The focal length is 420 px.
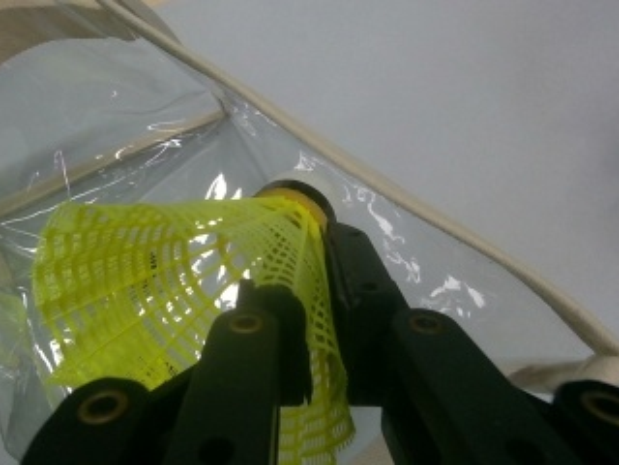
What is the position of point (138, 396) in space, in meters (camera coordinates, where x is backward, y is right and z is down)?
(-0.059, -0.025, 0.024)

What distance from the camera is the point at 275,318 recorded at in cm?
7.4

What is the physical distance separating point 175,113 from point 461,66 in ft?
0.970

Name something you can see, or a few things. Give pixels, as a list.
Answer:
- yellow shuttlecock [178,279]

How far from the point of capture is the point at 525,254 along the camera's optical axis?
394 mm

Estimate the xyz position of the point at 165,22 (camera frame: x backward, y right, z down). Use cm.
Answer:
(-36.1, -12.8, -18.6)

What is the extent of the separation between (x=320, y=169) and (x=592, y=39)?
0.389m

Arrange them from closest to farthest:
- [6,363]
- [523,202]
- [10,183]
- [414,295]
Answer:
[6,363], [10,183], [414,295], [523,202]

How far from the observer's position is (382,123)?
39.5cm

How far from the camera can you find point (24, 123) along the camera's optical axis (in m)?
0.291

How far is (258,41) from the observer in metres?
0.384

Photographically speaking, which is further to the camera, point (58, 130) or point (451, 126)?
point (451, 126)

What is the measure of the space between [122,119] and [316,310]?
11.50 inches

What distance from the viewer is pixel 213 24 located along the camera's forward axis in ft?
1.234

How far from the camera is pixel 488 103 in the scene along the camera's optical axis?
43.9 cm

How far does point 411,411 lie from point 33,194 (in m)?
0.307

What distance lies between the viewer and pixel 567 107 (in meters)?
0.467

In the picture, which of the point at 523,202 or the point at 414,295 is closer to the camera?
the point at 414,295
